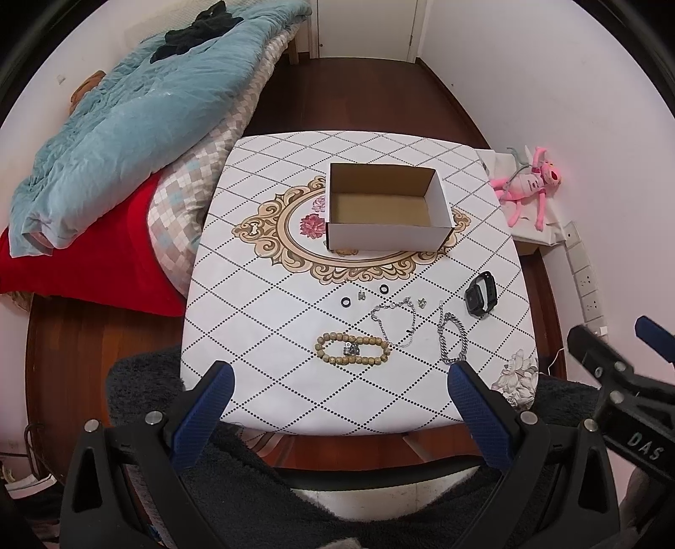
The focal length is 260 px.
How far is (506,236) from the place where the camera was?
41.3 centimetres

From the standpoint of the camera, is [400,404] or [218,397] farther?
[400,404]

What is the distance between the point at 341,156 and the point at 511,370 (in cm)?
49.7

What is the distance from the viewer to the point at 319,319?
0.354 meters

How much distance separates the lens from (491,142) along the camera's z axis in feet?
3.354

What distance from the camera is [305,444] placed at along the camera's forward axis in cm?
66.2

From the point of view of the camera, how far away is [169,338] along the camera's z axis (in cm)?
76.0

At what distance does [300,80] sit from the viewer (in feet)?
4.552

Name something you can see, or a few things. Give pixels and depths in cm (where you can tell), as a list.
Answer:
- dark fuzzy chair seat (262, 486): 23.1 cm
- black watch band (481, 294)
- thin silver chain (395, 323)
- small table (262, 321): 35.1 cm
- open empty cardboard box (386, 209): 42.1 cm
- thick silver chain (454, 340)

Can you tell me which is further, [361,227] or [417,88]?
[417,88]

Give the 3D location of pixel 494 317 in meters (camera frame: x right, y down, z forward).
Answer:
(0.246, 0.049, 0.357)

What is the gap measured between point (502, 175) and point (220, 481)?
1182mm

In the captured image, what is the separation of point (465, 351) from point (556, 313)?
29.91 inches

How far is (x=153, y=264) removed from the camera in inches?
16.15

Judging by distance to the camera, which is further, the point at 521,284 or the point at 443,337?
the point at 521,284

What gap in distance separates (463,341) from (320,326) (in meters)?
0.209

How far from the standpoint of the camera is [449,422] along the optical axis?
30.4 centimetres

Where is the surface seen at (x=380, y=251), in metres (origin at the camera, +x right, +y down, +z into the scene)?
(0.064, -0.054, 0.393)
